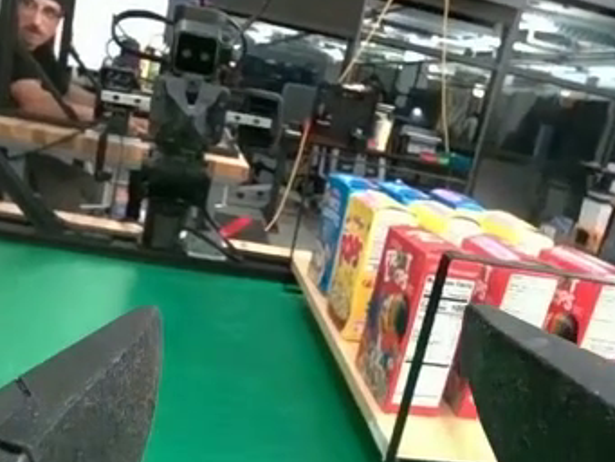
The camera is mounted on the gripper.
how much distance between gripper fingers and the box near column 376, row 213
Close to 390 mm.

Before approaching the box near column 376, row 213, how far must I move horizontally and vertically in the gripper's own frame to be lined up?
It's 77 mm right and 101 mm down.

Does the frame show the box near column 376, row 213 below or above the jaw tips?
In the frame, the box near column 376, row 213 is above the jaw tips.

